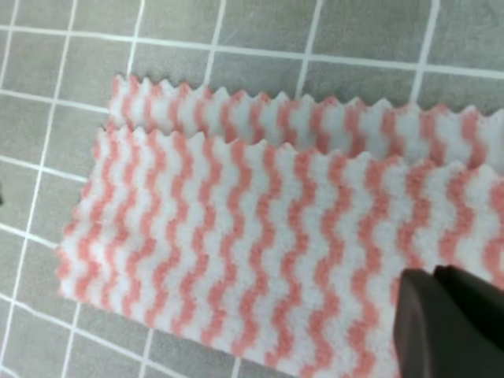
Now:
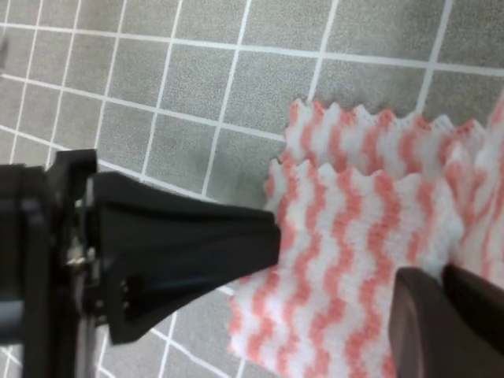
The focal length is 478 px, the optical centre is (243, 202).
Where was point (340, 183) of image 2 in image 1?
[151, 144]
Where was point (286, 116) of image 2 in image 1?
[109, 91]
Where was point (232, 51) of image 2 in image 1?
[64, 37]
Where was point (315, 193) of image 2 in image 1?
[132, 152]
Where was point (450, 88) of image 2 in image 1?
[227, 64]
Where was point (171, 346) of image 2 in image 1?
[15, 306]
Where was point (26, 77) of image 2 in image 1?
out of view
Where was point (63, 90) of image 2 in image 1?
out of view
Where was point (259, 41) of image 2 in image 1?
[85, 28]
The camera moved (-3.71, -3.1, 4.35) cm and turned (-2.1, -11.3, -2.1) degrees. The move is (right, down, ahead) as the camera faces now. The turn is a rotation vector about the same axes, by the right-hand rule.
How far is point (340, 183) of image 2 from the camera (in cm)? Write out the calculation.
Same point in image 1: (151, 144)
Lens distortion: small
Corrected for the turn = (151, 144) rotated by (2.1, 11.3, 2.1) degrees = (249, 126)
Shift in x = 249 − 340 = -91 px
Pixels from centre = 249 − 243 = 6 px
Depth = (focal length × move right − pixels from centre × move ahead) / shift = (478 × (-3.71) − 6 × 4.35) / (-91) = (-1773.38 − 26.1) / (-91) = -1799.48 / (-91) = 19.8 cm
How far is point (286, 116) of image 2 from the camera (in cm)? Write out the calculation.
Same point in image 1: (109, 91)
Lens distortion: small
Corrected for the turn = (109, 91) rotated by (2.1, 11.3, 2.1) degrees = (210, 73)
Shift in x = 210 − 286 = -76 px
Pixels from centre = 210 − 243 = -33 px
Depth = (focal length × move right − pixels from centre × move ahead) / shift = (478 × (-3.71) − (-33) × 4.35) / (-76) = (-1773.38 − (-143.55)) / (-76) = -1629.83 / (-76) = 21.4 cm
